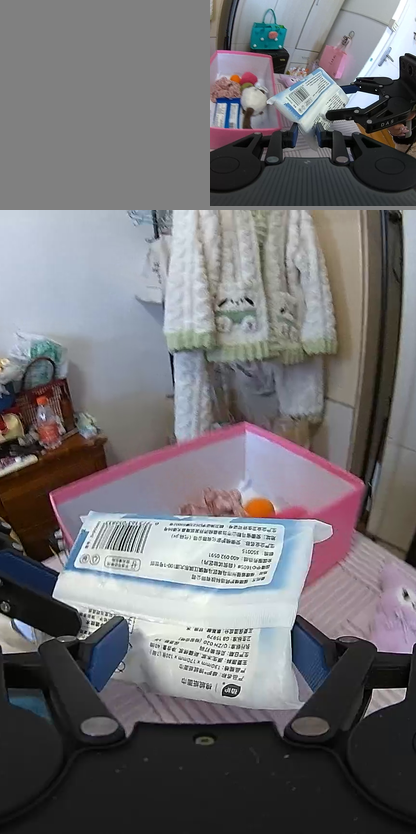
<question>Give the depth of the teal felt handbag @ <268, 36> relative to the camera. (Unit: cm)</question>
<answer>79.1</answer>
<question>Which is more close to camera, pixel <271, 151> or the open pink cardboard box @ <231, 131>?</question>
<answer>pixel <271, 151></answer>
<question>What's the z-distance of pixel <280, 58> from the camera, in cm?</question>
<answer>96.5</answer>
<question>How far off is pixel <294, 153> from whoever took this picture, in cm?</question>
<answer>28.9</answer>
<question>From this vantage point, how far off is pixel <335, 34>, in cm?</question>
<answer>117.1</answer>
